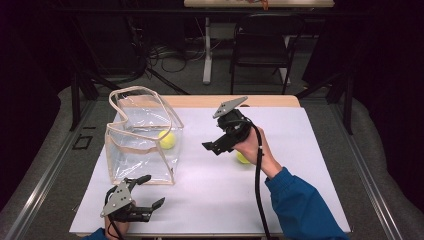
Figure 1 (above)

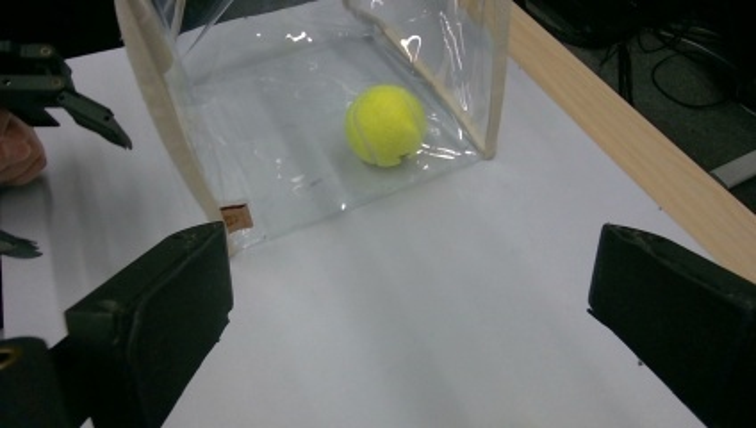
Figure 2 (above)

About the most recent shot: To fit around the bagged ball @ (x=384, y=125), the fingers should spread 0.065 m.
